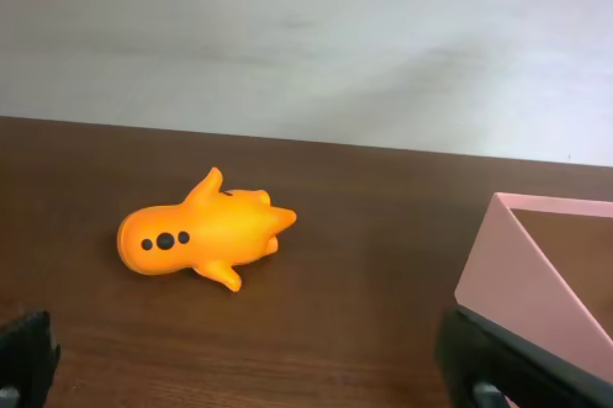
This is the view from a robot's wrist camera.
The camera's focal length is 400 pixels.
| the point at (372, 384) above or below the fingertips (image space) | below |
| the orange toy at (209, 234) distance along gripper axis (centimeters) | 20 |
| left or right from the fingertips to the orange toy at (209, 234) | left |
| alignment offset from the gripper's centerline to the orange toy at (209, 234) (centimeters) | 3 to the left; 10 down |
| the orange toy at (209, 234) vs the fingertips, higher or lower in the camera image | higher |
